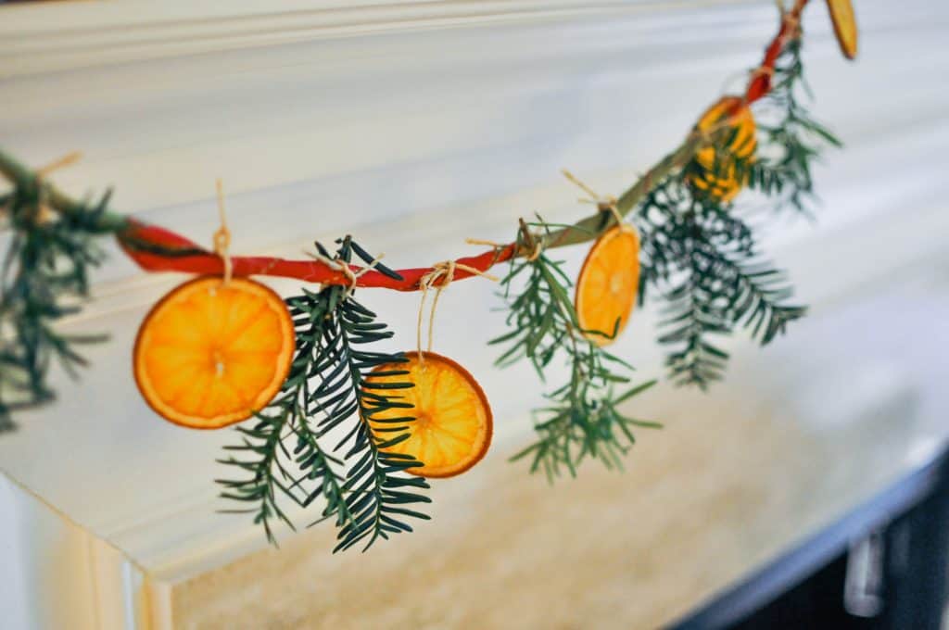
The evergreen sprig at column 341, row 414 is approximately 0.08 m in width.
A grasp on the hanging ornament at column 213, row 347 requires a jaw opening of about 0.07 m.
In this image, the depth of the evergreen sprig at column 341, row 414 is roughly 0.69 m.
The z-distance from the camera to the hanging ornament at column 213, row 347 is 0.62 m.
